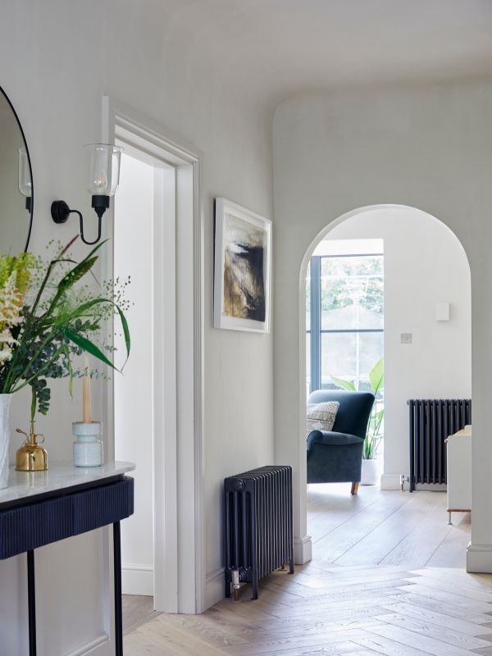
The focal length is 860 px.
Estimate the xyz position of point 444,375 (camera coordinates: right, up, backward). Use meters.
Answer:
(1.85, -0.44, -8.04)

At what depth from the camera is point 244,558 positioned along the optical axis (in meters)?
4.32

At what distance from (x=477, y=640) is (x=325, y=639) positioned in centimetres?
64

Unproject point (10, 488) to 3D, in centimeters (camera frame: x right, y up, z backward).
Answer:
(-58, -40, -213)

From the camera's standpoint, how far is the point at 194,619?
3.95 m

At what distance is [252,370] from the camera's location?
15.9ft

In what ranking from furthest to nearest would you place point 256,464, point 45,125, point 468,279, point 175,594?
1. point 468,279
2. point 256,464
3. point 175,594
4. point 45,125

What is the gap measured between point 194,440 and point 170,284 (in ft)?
2.46

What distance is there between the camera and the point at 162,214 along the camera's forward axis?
163 inches

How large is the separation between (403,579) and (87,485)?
2.77m

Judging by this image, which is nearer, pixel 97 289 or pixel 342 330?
pixel 97 289

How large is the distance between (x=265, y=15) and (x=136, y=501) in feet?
8.06

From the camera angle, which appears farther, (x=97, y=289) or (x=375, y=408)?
(x=375, y=408)

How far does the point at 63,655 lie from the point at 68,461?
28.0 inches

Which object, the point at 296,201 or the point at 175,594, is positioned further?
the point at 296,201

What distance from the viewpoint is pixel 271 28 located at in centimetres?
408

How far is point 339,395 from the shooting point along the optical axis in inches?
316

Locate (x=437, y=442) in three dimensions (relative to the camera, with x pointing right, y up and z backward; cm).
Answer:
(175, -104, -786)

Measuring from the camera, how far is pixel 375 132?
5.10 m

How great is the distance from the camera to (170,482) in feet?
13.4

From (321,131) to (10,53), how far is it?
2.78m

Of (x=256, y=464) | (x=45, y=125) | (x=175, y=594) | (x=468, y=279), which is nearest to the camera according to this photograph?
(x=45, y=125)

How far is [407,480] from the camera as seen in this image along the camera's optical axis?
7984 mm
